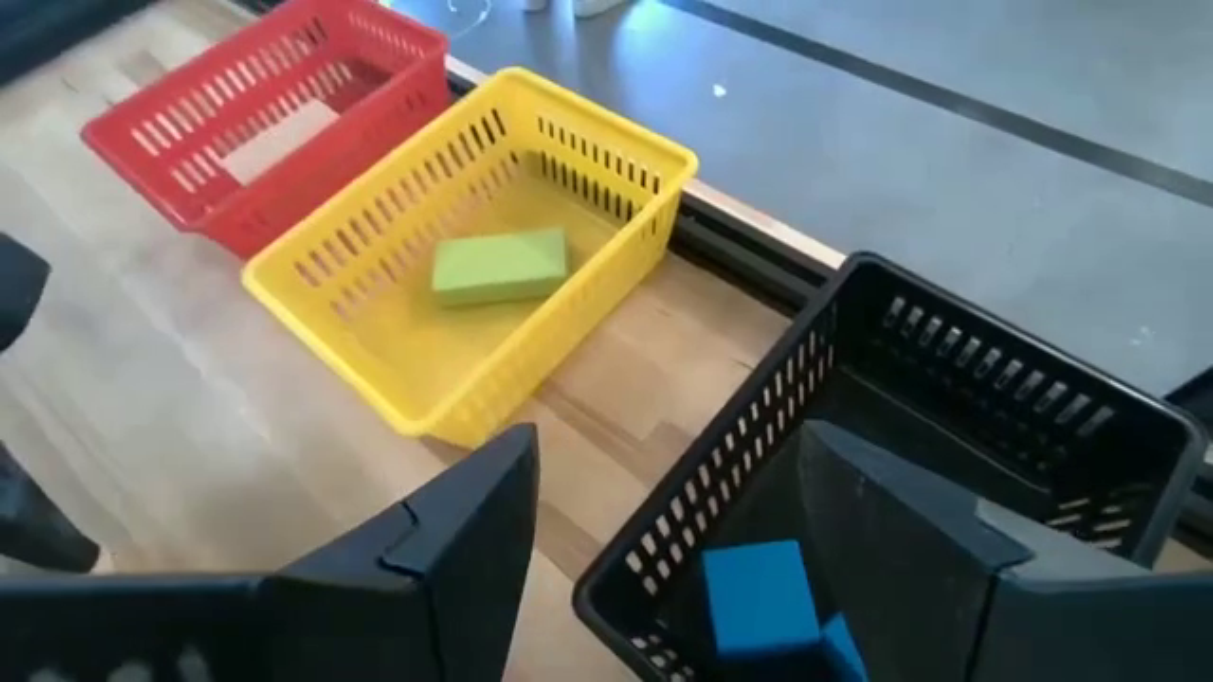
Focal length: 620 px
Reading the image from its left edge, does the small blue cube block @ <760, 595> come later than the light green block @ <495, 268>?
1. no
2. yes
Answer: 2
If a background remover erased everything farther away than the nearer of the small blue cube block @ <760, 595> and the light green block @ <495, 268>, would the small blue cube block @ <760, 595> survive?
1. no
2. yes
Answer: 2
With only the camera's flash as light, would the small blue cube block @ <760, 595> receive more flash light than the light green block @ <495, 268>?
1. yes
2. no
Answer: 1
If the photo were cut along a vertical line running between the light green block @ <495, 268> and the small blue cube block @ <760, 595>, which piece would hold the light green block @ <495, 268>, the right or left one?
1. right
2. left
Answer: 2
